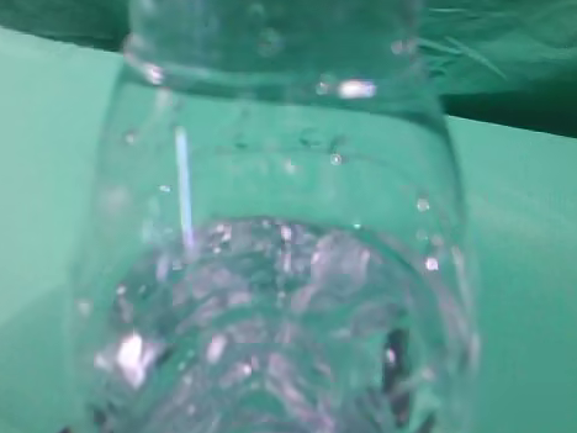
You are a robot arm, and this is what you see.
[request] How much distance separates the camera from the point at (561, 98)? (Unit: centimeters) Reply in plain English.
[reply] I'd estimate 44.8 cm.
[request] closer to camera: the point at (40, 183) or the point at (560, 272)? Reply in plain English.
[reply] Should be the point at (560, 272).
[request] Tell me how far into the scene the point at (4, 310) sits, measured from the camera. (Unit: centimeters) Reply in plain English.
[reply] That's 28.7 cm.
